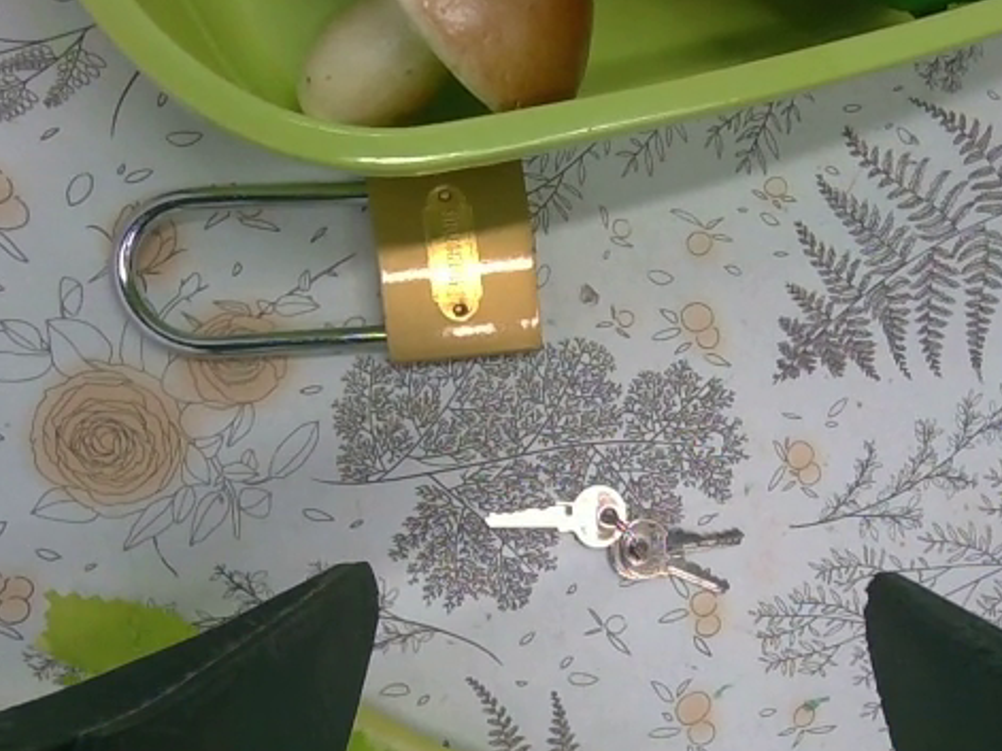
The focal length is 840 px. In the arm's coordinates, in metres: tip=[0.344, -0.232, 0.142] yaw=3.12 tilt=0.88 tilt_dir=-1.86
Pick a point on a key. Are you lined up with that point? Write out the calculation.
Key: at (596, 513)
Going straight down, the gripper lands at: (507, 530)
Gap right in the picture ≈ 0.029 m
Gap up in the picture ≈ 0.006 m
Picture right, in the arm's axes = (cos(yaw), sin(yaw)) = (cos(3.12), sin(3.12)) = (-1.000, 0.022)
Picture up, in the arm's axes = (-sin(yaw), cos(yaw)) = (-0.022, -1.000)
Move = gap right × picture right + gap up × picture up = 0.029 × (-1.000, 0.022) + 0.006 × (-0.022, -1.000) = (-0.029, -0.005) m
Target = tip + move = (0.344, -0.232) + (-0.029, -0.005) = (0.315, -0.237) m
Length of the move = √((-0.029)² + (-0.005)²) = 0.029 m
Lined up (within 0.02 m)? 0.029 ≥ 0.02, so no
